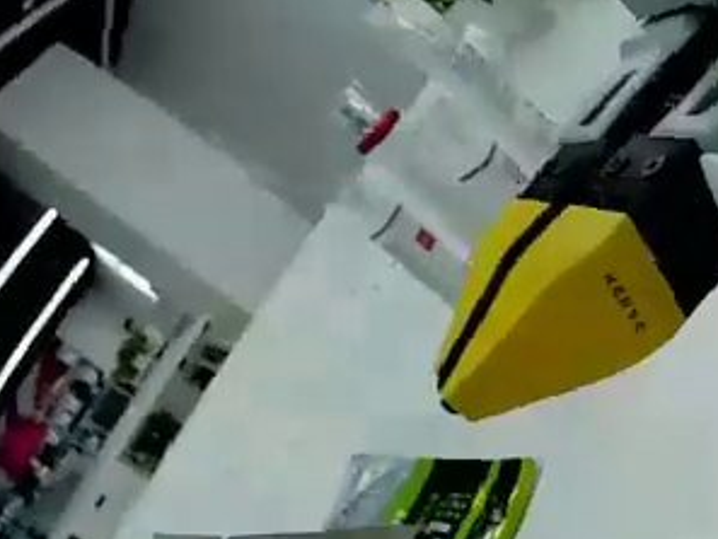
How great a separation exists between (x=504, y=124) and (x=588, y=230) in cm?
25.9

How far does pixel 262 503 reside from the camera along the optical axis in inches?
15.59

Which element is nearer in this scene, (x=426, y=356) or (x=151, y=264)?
(x=426, y=356)

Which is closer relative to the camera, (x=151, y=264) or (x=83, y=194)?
(x=83, y=194)

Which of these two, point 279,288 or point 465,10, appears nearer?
point 465,10

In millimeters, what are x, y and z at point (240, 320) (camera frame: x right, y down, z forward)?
(-635, 269, 2684)

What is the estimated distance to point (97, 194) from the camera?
244.1cm

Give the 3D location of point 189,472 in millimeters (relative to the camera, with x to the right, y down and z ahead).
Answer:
(-232, 279, 639)

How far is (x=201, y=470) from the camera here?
0.603 metres

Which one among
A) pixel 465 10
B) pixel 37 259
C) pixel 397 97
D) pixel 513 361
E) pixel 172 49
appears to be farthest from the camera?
pixel 37 259

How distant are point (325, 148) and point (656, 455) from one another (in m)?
3.159

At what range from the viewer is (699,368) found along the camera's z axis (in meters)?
0.170

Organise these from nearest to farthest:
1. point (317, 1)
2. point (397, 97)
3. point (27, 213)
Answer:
point (317, 1)
point (397, 97)
point (27, 213)

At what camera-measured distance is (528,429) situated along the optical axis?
8.99 inches

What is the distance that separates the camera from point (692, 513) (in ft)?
0.429

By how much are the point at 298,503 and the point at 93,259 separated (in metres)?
4.753

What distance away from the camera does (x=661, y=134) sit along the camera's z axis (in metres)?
0.085

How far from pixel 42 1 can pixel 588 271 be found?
10.338ft

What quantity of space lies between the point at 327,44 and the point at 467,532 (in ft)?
9.034

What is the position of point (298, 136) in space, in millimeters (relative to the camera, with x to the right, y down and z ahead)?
(-364, -866, 3218)

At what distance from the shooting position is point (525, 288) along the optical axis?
85 millimetres

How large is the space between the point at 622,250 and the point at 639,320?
0.012m

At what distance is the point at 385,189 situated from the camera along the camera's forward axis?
0.368 m
